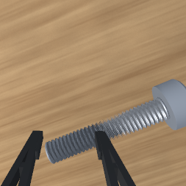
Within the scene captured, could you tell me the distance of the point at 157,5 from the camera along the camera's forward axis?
16.2 centimetres

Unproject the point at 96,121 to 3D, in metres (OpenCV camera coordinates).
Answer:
(0.002, 0.026, 0.191)

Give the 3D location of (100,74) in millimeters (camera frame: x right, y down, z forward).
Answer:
(5, -16, 175)

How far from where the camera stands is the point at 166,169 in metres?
0.224

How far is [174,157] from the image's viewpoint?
0.219 m

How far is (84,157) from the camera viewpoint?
20.4 centimetres

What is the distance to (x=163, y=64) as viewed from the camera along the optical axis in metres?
0.180

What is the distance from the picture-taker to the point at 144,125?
17.0 cm

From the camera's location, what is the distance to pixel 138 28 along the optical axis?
16.6cm

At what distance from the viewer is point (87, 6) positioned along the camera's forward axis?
15.4cm

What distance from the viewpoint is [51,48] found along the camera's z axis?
161mm
